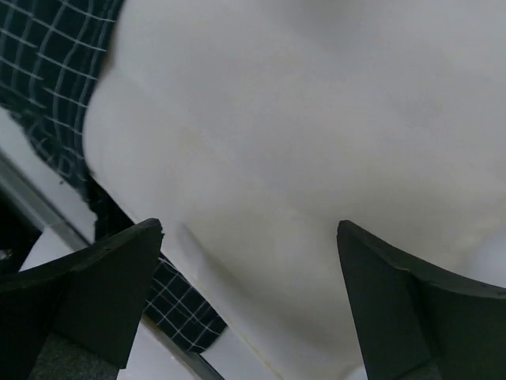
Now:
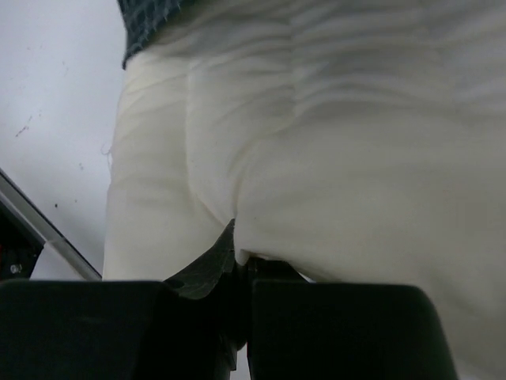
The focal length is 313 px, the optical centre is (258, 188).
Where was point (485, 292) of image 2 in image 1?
out of view
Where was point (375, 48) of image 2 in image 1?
out of view
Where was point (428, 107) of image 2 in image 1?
out of view
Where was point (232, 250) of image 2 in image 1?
on the gripper
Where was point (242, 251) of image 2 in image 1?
on the gripper
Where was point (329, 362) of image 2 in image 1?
on the gripper
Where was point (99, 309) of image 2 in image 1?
on the gripper
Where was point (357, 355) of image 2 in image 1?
on the gripper
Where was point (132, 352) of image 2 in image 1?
on the gripper
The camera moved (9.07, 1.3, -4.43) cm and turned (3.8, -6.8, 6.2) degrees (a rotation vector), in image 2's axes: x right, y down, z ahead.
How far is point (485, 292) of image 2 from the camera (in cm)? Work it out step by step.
In image 1: out of view, so can't triangulate
Depth by eye ≈ 16.4 cm
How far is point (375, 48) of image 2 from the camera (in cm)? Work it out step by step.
In image 1: out of view, so can't triangulate
Depth by eye ≈ 20.8 cm
